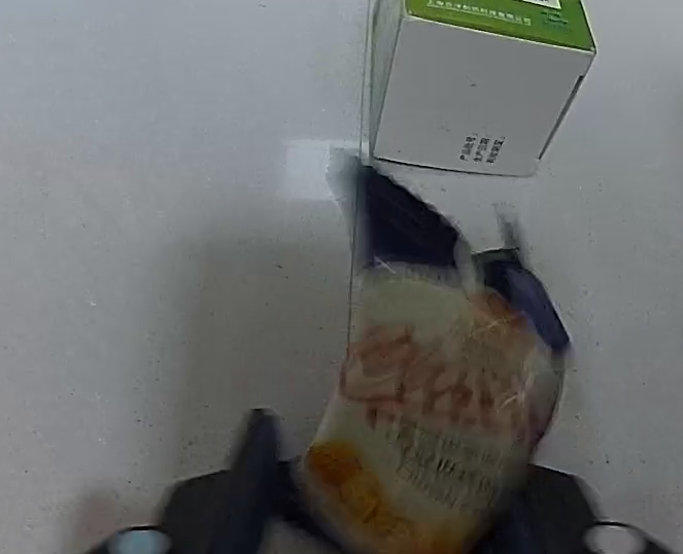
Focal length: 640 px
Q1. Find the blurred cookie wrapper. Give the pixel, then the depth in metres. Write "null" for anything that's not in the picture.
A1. 432,425, 0.090 m

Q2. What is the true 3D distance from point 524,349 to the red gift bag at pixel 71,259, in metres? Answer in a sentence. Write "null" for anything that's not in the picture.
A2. null

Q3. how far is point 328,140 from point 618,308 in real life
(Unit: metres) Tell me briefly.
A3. Roughly 0.091 m.

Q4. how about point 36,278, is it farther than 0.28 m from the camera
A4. no

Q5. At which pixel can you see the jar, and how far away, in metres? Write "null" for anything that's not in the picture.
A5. null

